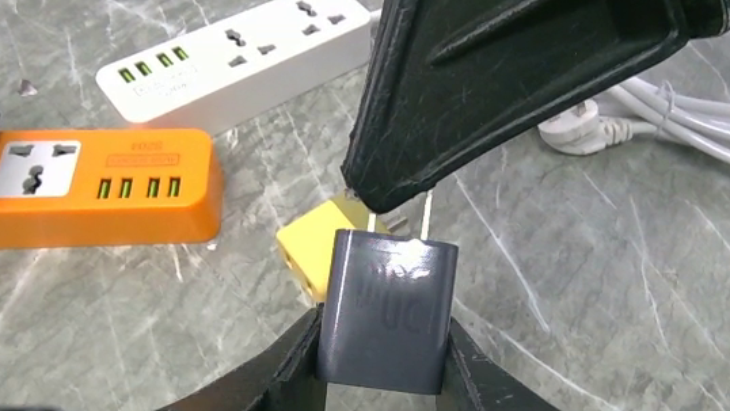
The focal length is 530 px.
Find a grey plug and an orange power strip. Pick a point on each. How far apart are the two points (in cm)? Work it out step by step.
Grey plug: at (384, 296), depth ≈ 12.7 cm
Orange power strip: at (97, 186), depth ≈ 24.5 cm
Gap across the image ≈ 14.5 cm
Depth gap = 24.5 - 12.7 = 11.8 cm
Total distance = sqrt(gap across the image^2 + depth gap^2) = sqrt(14.5^2 + 11.8^2) = 18.7 cm
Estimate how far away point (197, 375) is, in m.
0.236
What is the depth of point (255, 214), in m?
0.282
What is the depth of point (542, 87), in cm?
12.4
